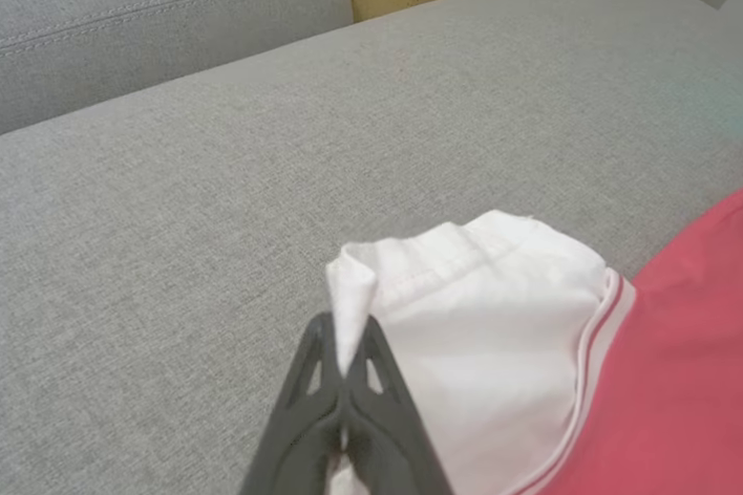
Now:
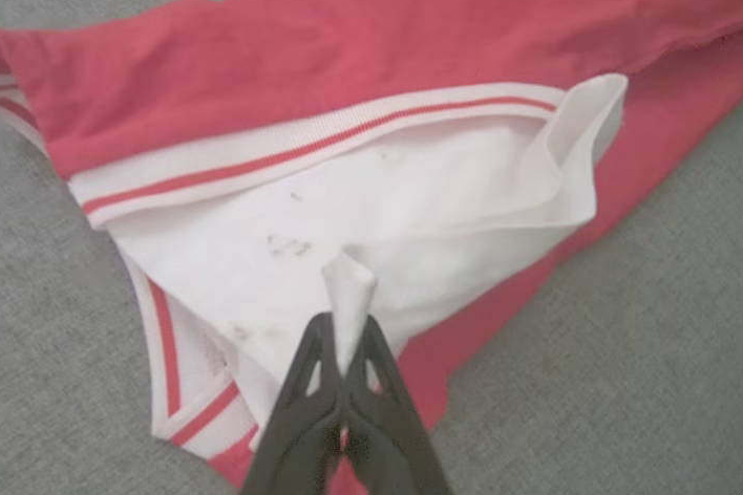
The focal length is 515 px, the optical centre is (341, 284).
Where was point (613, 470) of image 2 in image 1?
out of view
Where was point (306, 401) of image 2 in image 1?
on the gripper
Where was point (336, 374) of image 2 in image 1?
on the gripper
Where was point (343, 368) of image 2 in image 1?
on the gripper
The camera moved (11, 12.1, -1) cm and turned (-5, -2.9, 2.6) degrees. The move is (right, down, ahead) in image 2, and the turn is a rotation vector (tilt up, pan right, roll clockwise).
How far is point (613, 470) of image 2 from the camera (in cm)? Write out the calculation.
Same point in image 1: out of view, so can't triangulate
Depth by eye ≈ 16.5 cm
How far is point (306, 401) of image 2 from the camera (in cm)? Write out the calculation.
Same point in image 1: it moves with the camera, so can't triangulate
Depth by eye ≈ 8.1 cm
